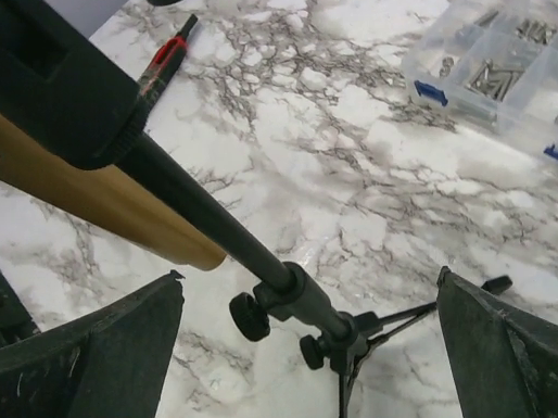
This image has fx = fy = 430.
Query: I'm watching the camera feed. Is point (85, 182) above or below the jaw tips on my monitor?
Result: Above.
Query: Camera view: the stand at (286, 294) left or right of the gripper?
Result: Left.
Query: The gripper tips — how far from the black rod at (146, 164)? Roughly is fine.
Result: 0.07 m.
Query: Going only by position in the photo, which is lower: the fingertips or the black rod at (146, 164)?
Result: The fingertips.
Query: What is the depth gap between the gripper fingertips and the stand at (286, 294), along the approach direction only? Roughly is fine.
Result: 0.01 m.
